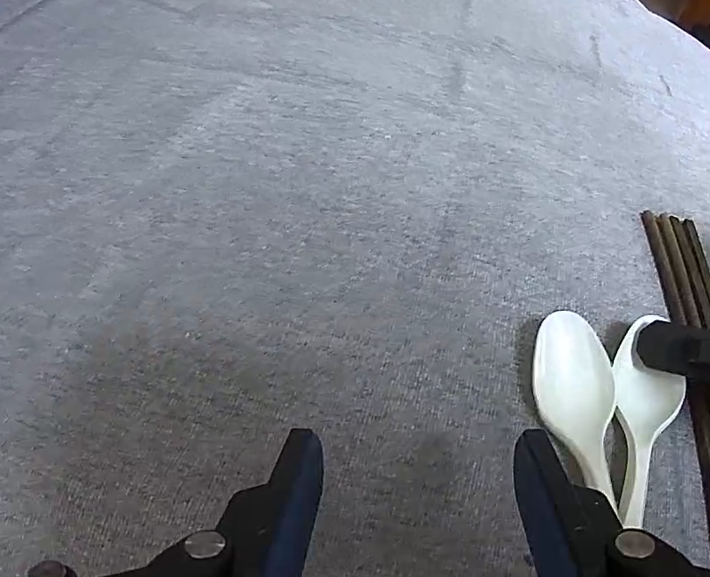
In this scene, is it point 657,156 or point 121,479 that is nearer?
point 121,479

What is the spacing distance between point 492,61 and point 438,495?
28.7 cm

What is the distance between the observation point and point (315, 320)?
0.19 m

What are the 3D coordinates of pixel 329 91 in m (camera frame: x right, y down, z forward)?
(-0.015, -0.105, 0.275)

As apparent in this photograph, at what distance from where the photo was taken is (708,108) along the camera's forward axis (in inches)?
14.74

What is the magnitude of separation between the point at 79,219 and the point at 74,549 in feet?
0.42

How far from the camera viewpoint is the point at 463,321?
0.19 meters

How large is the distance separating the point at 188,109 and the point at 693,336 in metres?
0.25

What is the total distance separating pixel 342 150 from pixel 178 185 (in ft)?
0.25

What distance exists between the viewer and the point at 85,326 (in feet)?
0.56

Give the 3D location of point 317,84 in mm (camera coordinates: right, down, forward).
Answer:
(-22, -111, 278)

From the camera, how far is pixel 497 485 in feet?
0.51

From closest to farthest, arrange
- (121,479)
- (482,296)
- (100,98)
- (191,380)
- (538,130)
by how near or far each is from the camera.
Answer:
(121,479) < (191,380) < (482,296) < (100,98) < (538,130)

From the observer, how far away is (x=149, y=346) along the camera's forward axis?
170mm

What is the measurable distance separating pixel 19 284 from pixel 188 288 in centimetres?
6.9

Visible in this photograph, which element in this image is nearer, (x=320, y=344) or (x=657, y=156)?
(x=320, y=344)

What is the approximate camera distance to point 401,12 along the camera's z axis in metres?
0.36

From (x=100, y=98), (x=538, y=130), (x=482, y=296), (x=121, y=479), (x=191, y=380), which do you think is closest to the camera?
(x=121, y=479)

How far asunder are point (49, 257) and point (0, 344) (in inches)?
1.60

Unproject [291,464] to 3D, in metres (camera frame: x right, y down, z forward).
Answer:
(-0.013, 0.034, 0.101)

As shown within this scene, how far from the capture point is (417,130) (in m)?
0.26

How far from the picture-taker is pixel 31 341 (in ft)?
0.54

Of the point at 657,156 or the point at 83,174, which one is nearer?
the point at 83,174
